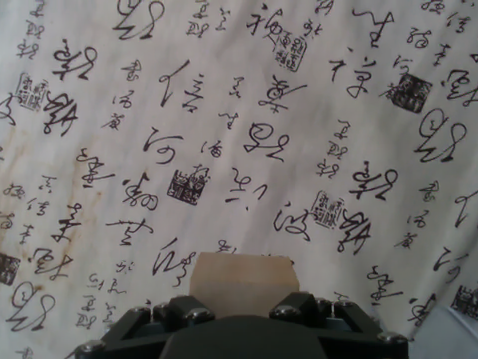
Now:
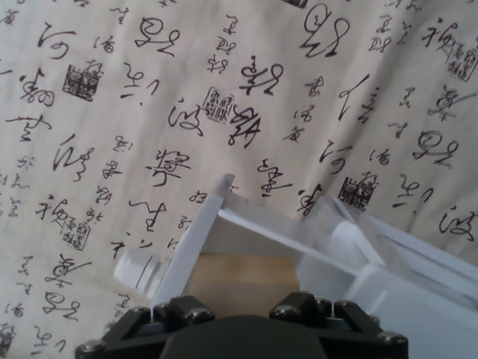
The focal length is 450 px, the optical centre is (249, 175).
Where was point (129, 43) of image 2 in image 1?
[238, 148]
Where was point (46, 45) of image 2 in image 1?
[152, 149]
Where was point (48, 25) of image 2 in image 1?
[155, 130]
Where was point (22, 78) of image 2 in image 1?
[125, 182]
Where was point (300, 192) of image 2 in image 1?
[411, 301]
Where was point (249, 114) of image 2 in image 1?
[359, 219]
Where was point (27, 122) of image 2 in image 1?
[128, 226]
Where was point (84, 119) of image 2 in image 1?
[187, 223]
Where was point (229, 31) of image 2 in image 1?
[340, 135]
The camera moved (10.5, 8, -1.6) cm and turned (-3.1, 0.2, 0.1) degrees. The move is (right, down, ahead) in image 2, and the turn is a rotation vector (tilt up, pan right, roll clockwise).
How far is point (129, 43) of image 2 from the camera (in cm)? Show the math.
Match in image 1: (238, 148)
Lens distortion: small
Corrected for the turn = (238, 148) rotated by (3.1, -0.2, -0.1) degrees = (236, 123)
Shift in x = 236 - 129 = 107 px
Pixels from centre = 236 - 249 = -13 px
Depth = (focal length × move right - pixels from centre × move ahead) / shift = (450 × 10.5 - (-13) × (-1.6)) / 107 = (4725 - 20.8) / 107 = 4704.2 / 107 = 44.0 cm
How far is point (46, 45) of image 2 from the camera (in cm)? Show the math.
Match in image 1: (152, 149)
Lens distortion: small
Corrected for the turn = (152, 149) rotated by (3.1, -0.2, -0.1) degrees = (150, 125)
Shift in x = 150 - 46 = 104 px
Pixels from centre = 150 - 249 = -99 px
Depth = (focal length × move right - pixels from centre × move ahead) / shift = (450 × 10.5 - (-99) × (-1.6)) / 104 = (4725 - 158.4) / 104 = 4566.6 / 104 = 43.9 cm
